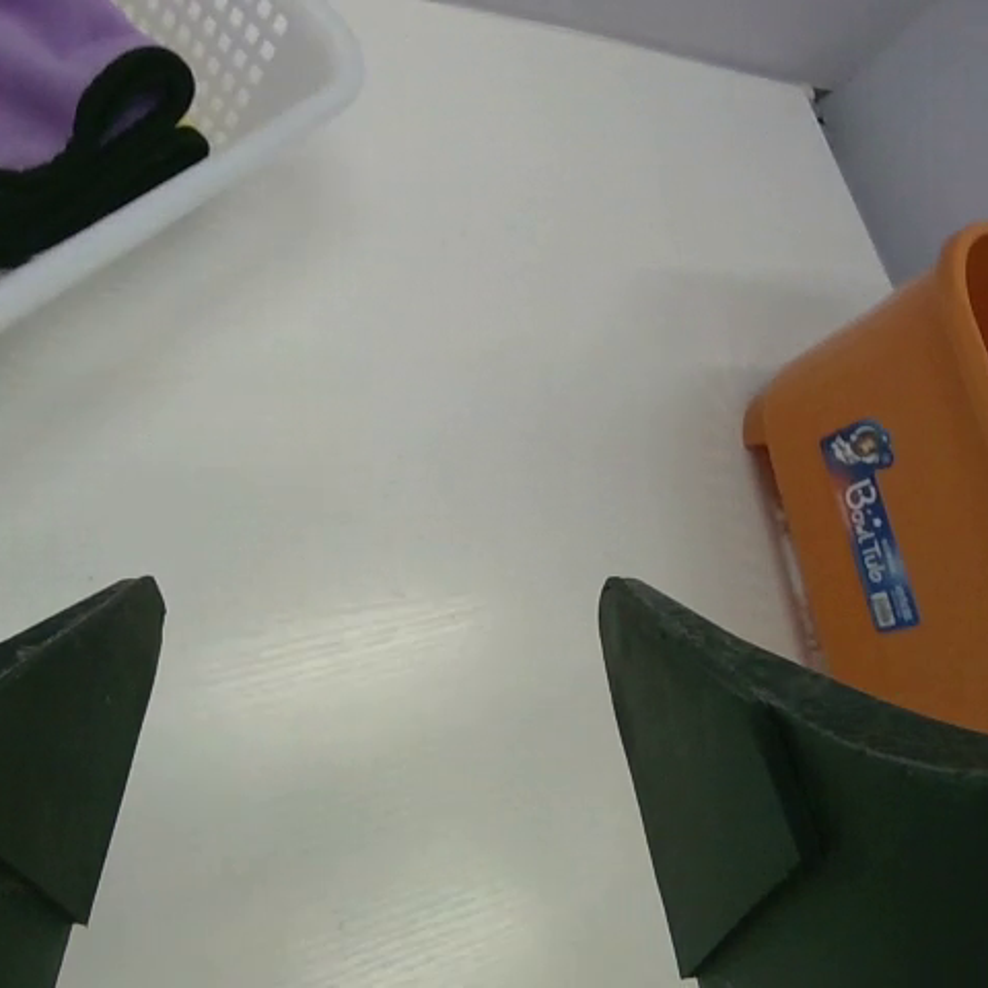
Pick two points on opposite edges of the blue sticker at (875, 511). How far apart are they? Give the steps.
Real size ≈ 11.9 cm
Endpoints: (850, 426), (910, 629)
Apparent size = sqrt((910 - 850)^2 + (629 - 426)^2) = 212 px
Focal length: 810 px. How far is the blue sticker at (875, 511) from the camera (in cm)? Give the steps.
Depth = focal length * real size / apparent size = 810 * 11.9 / 212 = 45.5 cm
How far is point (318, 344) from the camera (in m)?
0.427
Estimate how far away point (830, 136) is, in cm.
82.1
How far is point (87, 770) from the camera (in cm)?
11.5
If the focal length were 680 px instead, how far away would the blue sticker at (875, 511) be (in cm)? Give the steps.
Depth = focal length * real size / apparent size = 680 * 11.9 / 212 = 38.2 cm
